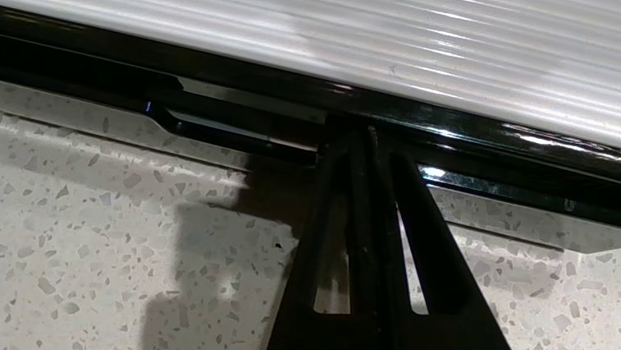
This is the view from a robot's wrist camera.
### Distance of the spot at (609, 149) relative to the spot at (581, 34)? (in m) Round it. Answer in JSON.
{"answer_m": 0.03}

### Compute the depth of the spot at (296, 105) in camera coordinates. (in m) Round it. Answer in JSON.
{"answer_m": 0.12}

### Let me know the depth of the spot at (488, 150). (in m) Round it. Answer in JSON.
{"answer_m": 0.12}

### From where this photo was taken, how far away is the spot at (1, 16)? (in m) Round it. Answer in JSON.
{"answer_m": 0.13}

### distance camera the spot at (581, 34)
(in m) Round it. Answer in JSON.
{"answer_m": 0.12}

